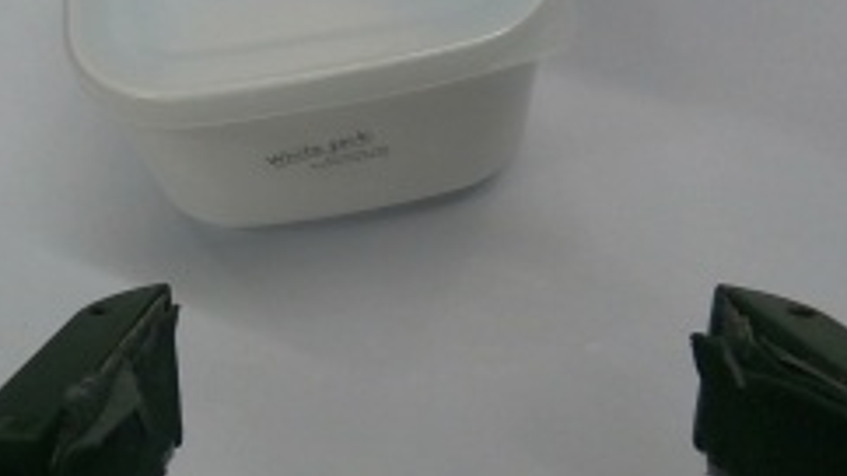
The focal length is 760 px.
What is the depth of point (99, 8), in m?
0.17
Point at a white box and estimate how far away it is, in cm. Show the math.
Location: (316, 29)
Edge pixels: (68, 49), (554, 49)
Size in pixels = 554 - 68 = 486 px
True size ~ 10.5 cm
Depth = focal length * true size / size in pixels = 760 * 10.5 / 486 = 16.4 cm
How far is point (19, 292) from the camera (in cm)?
21.3
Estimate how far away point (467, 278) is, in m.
0.20
